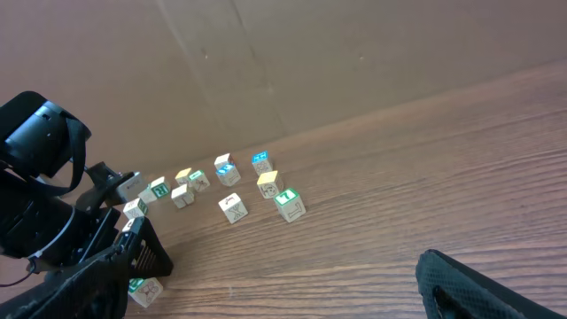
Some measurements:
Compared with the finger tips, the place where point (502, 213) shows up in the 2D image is higher.
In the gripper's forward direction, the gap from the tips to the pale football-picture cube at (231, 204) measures 29.3 centimetres.
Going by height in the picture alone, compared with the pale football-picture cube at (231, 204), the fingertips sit lower.
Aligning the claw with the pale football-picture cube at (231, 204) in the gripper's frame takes 7.6 centimetres left and 17.1 centimetres down.
